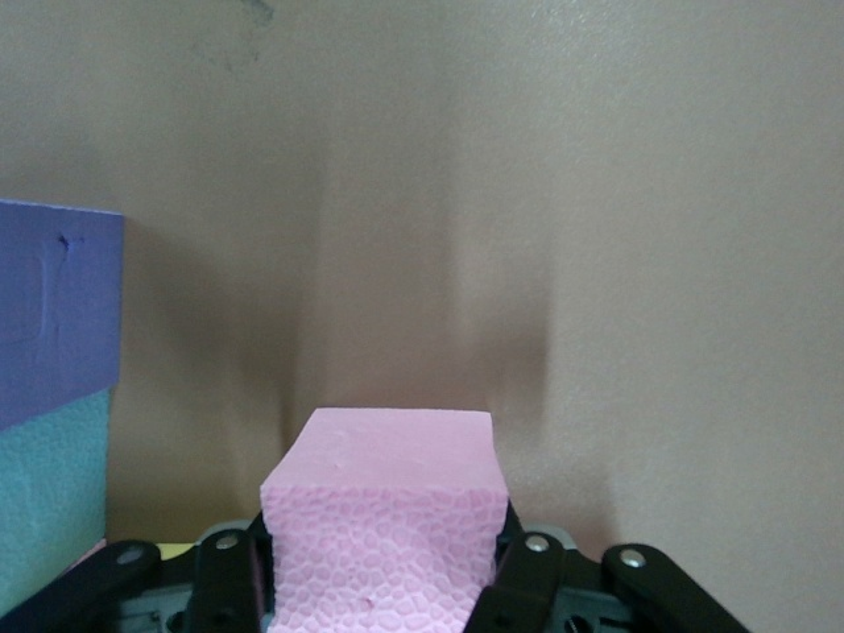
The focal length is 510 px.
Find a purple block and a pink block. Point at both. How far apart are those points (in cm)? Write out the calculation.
Purple block: pixel (60, 253), depth ≈ 14.5 cm
Pink block: pixel (385, 500), depth ≈ 12.8 cm
Difference across the image ≈ 11.4 cm
Depth difference = 14.5 − 12.8 = 1.7 cm
Straight-line distance = √(difference across the image² + depth difference²) = √(11.4² + 1.7²) = 11.5 cm
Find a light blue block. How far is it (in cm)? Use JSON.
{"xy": [50, 454], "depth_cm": 15.4}
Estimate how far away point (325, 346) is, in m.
0.174
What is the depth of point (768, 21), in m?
0.154
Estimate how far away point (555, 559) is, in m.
0.110
